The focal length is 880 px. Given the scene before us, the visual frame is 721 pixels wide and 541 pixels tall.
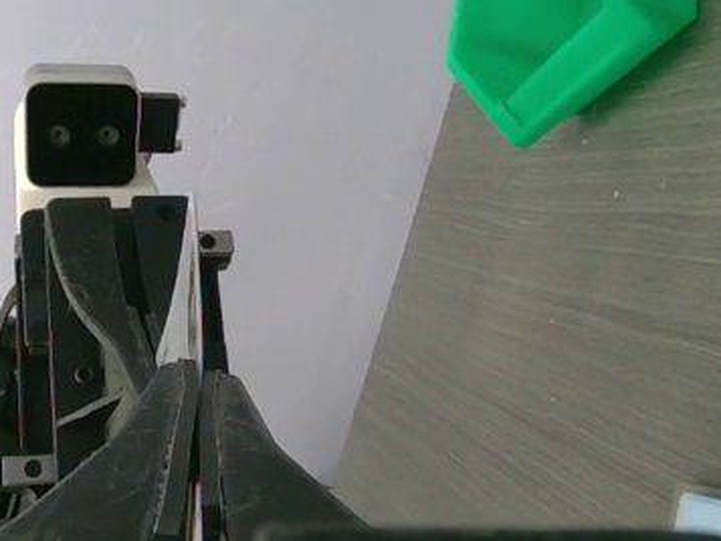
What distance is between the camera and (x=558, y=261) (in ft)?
1.643

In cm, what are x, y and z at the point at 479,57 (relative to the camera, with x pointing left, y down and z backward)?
(-6.5, -12.1, -51.6)

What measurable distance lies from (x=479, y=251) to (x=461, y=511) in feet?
0.567

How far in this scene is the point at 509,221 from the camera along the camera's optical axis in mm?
573

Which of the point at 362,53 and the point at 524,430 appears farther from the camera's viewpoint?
the point at 362,53

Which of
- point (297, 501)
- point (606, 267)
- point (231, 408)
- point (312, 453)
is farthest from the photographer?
point (312, 453)

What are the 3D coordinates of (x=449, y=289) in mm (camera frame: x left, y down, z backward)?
(-59, 14, -630)

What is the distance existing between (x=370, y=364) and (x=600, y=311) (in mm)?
324

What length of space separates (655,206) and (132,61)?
1.528 ft

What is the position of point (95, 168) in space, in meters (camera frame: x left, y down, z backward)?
(0.100, -0.039, -0.319)

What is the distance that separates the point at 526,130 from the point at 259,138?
32.1 cm

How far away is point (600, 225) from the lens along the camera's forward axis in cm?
47.1

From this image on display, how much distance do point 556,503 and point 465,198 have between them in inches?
10.63

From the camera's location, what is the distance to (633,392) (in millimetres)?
405

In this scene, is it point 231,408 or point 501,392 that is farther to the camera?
point 501,392

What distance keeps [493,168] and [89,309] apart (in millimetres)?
413

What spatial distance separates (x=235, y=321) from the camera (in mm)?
784

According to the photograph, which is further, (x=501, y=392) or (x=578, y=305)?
(x=501, y=392)

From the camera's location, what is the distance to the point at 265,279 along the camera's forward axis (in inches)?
30.91

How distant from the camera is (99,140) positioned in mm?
315

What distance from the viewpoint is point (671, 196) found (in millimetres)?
423

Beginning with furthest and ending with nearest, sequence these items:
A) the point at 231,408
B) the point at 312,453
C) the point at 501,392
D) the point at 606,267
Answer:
1. the point at 312,453
2. the point at 501,392
3. the point at 606,267
4. the point at 231,408

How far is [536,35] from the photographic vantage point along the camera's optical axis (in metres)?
0.533
